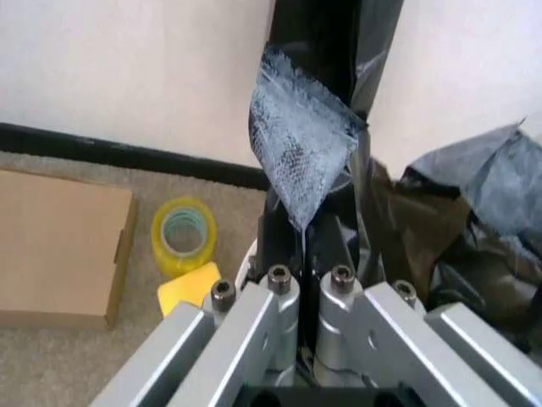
The real width of the shiny yellow tape roll at (181, 211) is roughly 11.9 cm.
Relative to the camera, the box sits at a depth of 44.3 cm.
